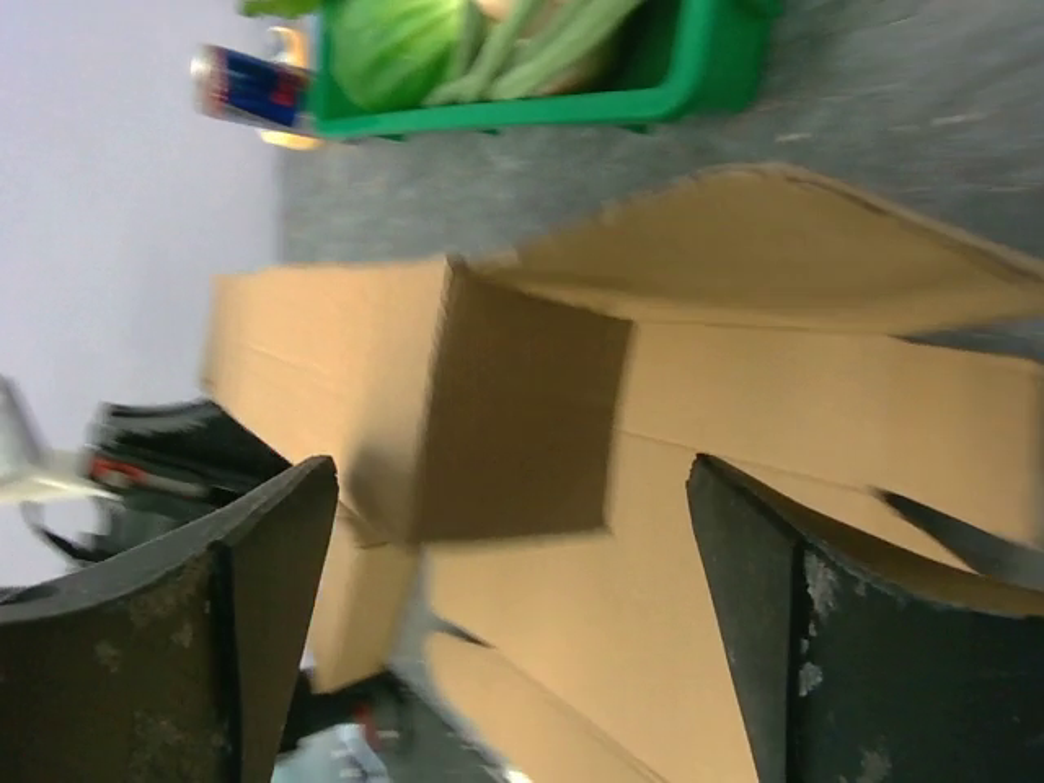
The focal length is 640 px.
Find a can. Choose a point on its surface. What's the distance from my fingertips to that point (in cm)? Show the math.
Where the fingertips would meet: pixel (509, 470), depth ≈ 14.9 cm
Can: pixel (240, 88), depth ≈ 48.2 cm
Forward = object depth - fingertip depth = 48.2 - 14.9 = 33.3 cm
Right of the fingertips ≈ -21.0 cm
Down from the fingertips ≈ -25.0 cm
Straight-line distance = sqrt(forward^2 + right^2 + down^2) = sqrt(33.3^2 + (-21.0)^2 + (-25.0)^2) = 46.6 cm
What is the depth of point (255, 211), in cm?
80.6
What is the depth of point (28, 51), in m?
0.65
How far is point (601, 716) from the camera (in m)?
0.38
